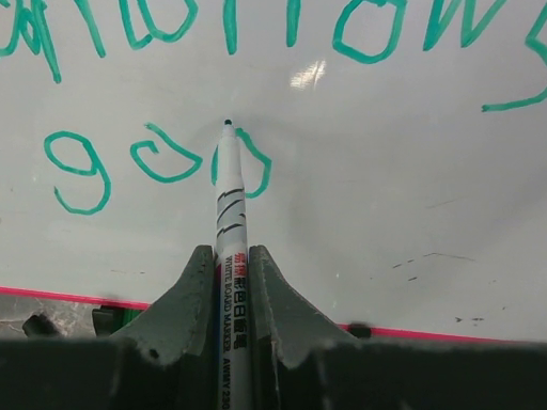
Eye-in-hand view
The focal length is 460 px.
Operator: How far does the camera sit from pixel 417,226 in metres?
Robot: Approximately 0.220m
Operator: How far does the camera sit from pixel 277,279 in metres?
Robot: Approximately 0.114m
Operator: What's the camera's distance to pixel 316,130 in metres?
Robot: Approximately 0.188m
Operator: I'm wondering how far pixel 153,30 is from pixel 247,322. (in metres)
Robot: Approximately 0.112m
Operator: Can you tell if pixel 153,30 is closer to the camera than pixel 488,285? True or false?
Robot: True
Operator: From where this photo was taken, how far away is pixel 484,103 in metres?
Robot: Approximately 0.176m
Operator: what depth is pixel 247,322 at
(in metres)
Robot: Approximately 0.106m
